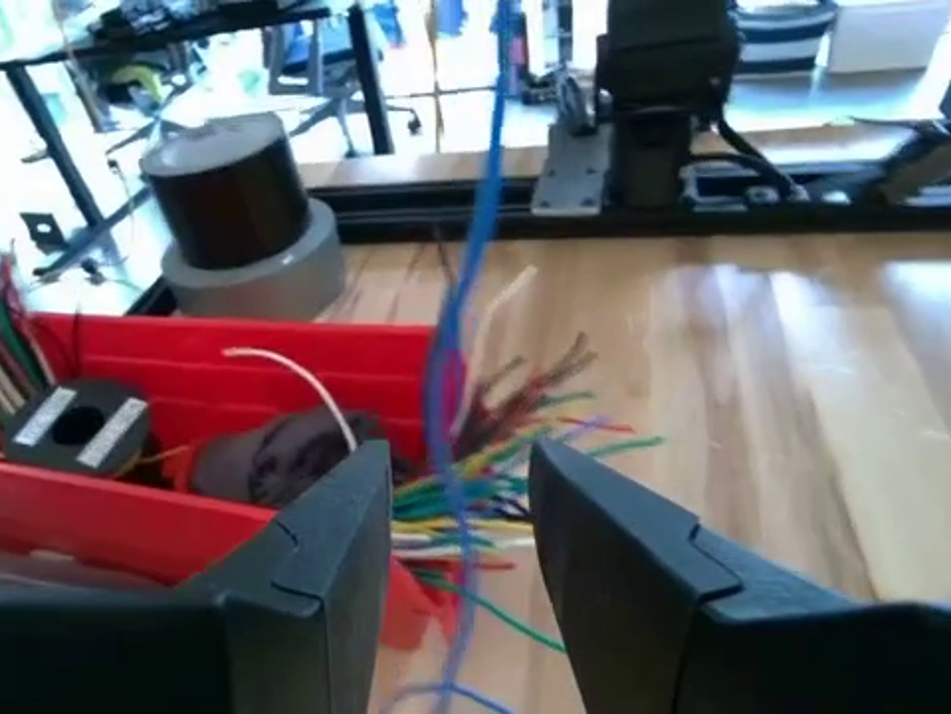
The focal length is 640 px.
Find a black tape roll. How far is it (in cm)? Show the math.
Position in the image: (222, 175)
Endpoints: (164, 215), (295, 170)
Span in pixels = √((295 − 164)² + (215 − 170)²) = 139 px
Real span ≈ 9.3 cm
Distance = focal length × real span / span in pixels = 640 × 9.3 / 139 = 42.8 cm
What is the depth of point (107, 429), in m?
0.299
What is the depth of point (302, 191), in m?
0.457
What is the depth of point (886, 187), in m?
0.400
